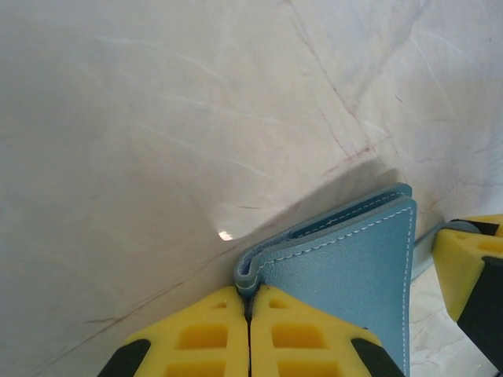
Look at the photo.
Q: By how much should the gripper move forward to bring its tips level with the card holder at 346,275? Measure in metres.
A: 0.018 metres
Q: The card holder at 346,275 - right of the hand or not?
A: yep
